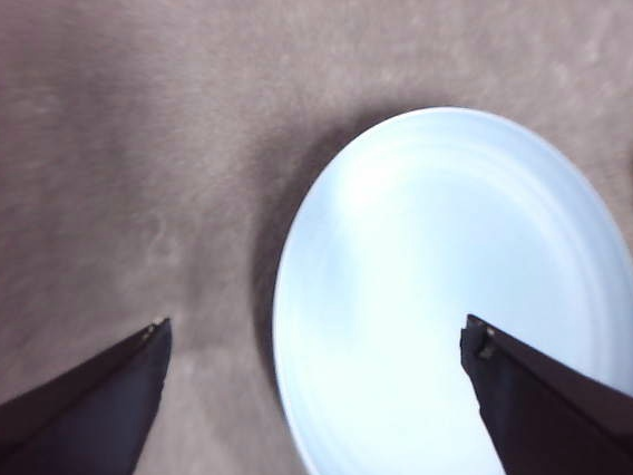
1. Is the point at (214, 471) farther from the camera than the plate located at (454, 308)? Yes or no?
no
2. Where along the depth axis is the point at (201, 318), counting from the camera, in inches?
8.3
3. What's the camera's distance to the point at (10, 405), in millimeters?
88
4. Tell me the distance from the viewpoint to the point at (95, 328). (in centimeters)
19.4
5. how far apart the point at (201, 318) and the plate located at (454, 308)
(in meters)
0.123
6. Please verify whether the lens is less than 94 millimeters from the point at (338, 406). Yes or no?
no
